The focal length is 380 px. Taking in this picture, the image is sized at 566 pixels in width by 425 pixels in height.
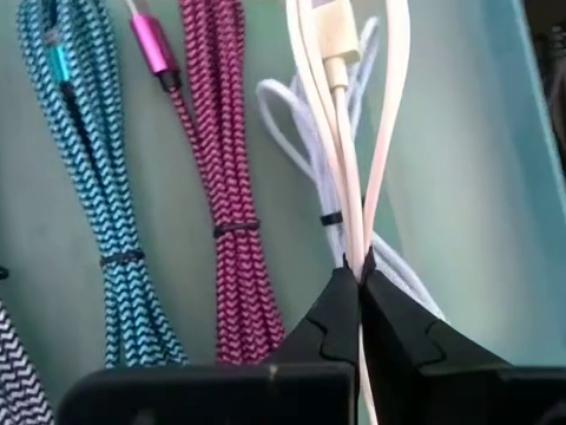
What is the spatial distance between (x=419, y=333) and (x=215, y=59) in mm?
104

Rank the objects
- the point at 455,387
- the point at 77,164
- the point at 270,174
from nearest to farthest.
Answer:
the point at 455,387 < the point at 77,164 < the point at 270,174

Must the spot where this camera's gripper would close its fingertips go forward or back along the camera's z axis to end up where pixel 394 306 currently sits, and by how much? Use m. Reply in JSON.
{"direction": "back", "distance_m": 0.029}

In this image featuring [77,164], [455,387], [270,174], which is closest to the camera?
[455,387]

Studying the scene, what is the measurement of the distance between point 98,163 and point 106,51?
0.04 m

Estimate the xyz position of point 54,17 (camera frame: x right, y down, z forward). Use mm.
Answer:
(-66, -57, 118)

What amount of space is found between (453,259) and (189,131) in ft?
0.36

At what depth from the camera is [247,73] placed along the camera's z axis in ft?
0.46

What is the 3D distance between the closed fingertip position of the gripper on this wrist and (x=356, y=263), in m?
0.009

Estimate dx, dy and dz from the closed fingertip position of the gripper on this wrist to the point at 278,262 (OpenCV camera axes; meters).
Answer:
(-0.022, -0.003, 0.027)

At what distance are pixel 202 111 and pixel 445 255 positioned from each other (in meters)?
0.11

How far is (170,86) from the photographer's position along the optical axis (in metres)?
0.13

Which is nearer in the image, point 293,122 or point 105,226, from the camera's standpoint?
point 105,226

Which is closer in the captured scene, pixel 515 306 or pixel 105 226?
pixel 105 226

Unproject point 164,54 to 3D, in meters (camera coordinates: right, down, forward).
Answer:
(-0.037, -0.050, 0.125)

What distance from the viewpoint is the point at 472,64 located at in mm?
161

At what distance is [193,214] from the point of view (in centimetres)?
13.2

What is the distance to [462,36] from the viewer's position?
16.1 centimetres

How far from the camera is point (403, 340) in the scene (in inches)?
2.54

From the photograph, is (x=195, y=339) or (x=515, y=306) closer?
(x=195, y=339)

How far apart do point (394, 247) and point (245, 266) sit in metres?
0.06

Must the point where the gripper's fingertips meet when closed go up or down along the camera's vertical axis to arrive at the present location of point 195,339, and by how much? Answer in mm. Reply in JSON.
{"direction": "down", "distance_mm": 21}

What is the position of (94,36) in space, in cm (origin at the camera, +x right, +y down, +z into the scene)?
(-5.6, -5.3, 12.0)

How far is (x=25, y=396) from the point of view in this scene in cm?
10.5

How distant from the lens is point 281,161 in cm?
13.9

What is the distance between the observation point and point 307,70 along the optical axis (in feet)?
0.34
